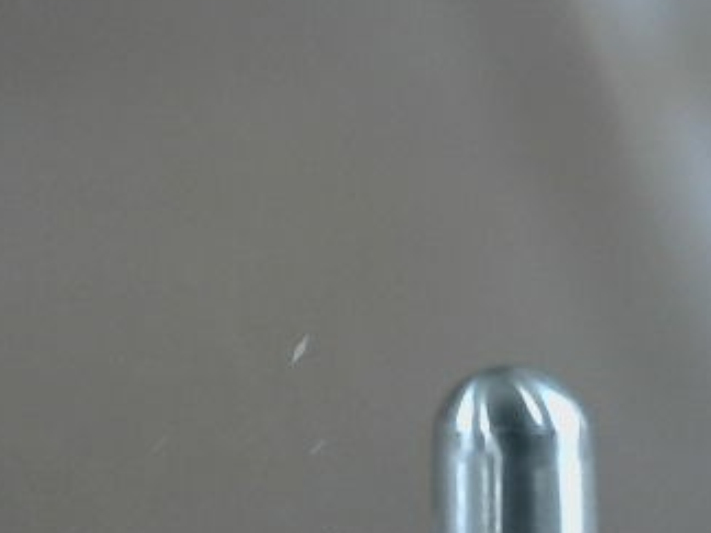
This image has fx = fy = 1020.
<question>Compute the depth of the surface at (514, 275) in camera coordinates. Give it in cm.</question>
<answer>The depth is 41.5 cm.</answer>
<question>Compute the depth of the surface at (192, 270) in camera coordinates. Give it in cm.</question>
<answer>The depth is 40.9 cm.</answer>
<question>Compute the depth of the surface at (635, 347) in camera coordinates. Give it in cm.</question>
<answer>The depth is 40.6 cm.</answer>
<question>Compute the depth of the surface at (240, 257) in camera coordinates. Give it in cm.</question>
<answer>The depth is 41.2 cm.</answer>
